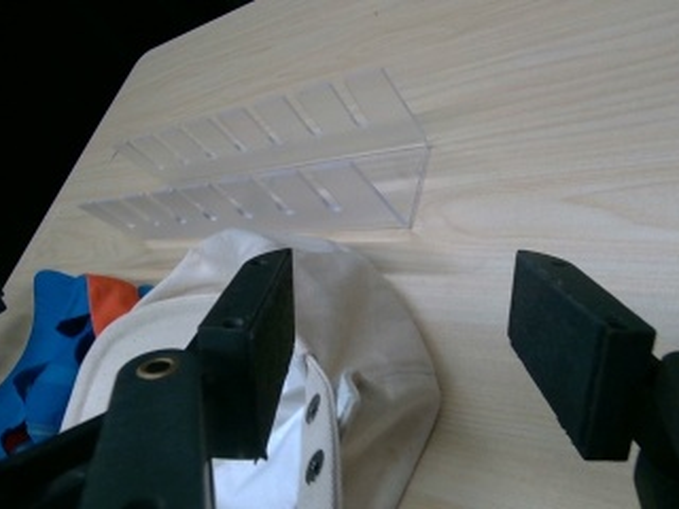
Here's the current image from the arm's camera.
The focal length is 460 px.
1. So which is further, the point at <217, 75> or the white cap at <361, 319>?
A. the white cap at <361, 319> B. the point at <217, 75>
B.
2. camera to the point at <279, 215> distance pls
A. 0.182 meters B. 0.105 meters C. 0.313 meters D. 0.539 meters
C.
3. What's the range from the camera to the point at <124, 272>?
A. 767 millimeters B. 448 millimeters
B.
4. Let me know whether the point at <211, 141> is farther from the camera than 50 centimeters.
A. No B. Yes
A.
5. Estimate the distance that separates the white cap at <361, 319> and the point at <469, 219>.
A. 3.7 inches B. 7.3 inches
A.
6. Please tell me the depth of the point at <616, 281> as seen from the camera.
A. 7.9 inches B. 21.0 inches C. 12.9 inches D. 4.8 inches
A.
